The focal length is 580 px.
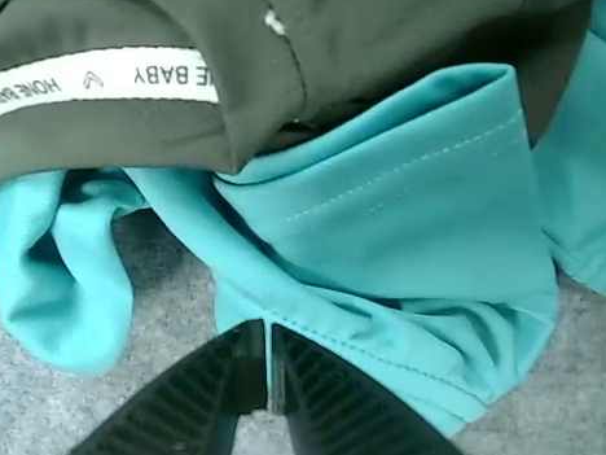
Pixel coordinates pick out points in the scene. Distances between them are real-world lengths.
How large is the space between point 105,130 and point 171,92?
0.02 meters

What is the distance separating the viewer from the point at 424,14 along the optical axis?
4.97 inches

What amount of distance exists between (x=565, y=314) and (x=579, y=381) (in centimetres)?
2.7

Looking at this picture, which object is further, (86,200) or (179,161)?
(86,200)

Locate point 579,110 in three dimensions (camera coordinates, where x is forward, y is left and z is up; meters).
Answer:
(0.163, -0.076, 0.032)

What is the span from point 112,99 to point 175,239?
9.1 centimetres

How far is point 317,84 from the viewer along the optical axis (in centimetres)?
12.1

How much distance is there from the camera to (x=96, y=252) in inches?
6.14

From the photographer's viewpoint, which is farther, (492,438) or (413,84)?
(492,438)

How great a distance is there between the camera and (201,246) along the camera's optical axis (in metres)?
0.15

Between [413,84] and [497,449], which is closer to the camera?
[413,84]

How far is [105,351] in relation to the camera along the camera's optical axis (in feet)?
0.55

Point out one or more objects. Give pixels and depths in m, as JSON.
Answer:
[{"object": "teal shirt", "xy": [404, 250], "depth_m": 0.148}, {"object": "dark shirt", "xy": [314, 16], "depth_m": 0.120}]

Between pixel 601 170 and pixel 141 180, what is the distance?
0.13m

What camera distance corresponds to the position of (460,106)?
0.12m

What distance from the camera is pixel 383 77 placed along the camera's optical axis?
0.13 metres

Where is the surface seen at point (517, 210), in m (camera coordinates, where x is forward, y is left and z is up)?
(0.146, -0.053, 0.004)

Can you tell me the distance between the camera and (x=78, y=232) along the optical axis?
15.4cm
